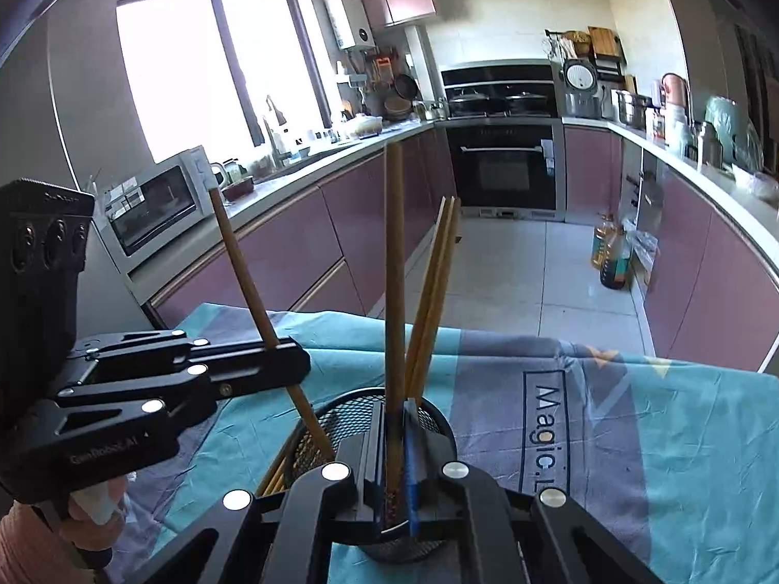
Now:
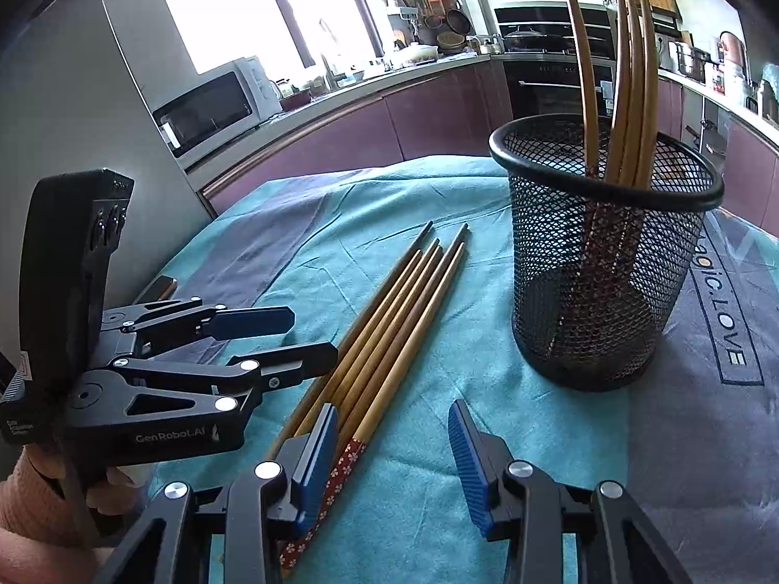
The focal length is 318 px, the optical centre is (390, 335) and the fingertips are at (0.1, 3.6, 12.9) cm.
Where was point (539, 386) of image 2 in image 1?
[359, 555]
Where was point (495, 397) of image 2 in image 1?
[333, 557]
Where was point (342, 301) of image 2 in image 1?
[247, 473]
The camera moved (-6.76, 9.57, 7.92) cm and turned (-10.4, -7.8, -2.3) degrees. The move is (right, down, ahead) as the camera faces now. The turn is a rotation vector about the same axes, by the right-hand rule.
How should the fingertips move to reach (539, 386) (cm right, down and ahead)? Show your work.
Match in image 1: (359, 555)
Lens distortion: too large to triangulate
Depth ≈ 13.0 cm
Right of the camera ≈ 6.7 cm
Down from the camera ≈ 2.3 cm
Offset = (right, down, depth) − fingertips = (6.7, 2.3, 13.0) − (0.1, 3.6, 12.9) = (6.6, -1.3, 0.1) cm
Would the fingertips close on that exact spot? no
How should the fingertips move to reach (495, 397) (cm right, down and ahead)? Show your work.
Match in image 1: (333, 557)
Lens distortion: too large to triangulate
Depth ≈ 13.4 cm
Right of the camera ≈ 4.6 cm
Down from the camera ≈ 2.8 cm
Offset = (right, down, depth) − fingertips = (4.6, 2.8, 13.4) − (0.1, 3.6, 12.9) = (4.5, -0.8, 0.5) cm
Would the fingertips close on that exact spot? maybe
